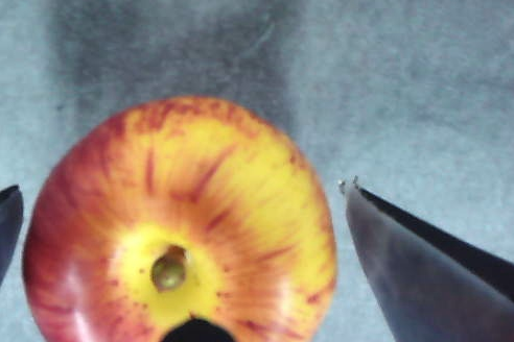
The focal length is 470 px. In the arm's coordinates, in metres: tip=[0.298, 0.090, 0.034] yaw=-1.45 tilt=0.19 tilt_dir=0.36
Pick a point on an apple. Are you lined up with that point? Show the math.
Apple: at (181, 223)
Spot straight below the gripper: (190, 197)
Error right in the image ~ -0.001 m
Error up in the image ~ 0.009 m (measured in the arm's xy plane; from this camera angle, the point appears below the landing spot)
Image right, in the arm's axes = (cos(yaw), sin(yaw)) = (cos(-1.45), sin(-1.45)) = (0.121, -0.993)
Image up, in the arm's axes = (-sin(yaw), cos(yaw)) = (0.993, 0.121)
Move = error right * image right + error up * image up = -0.001 * (0.121, -0.993) + 0.009 * (0.993, 0.121) = (0.009, 0.002) m
New position = tip + move = (0.298, 0.090) + (0.009, 0.002) = (0.307, 0.092) m
Length of the move = sqrt(0.009**2 + 0.002**2) = 0.009 m
Lined up (within 0.02 m)? 0.009 < 0.02, so yes
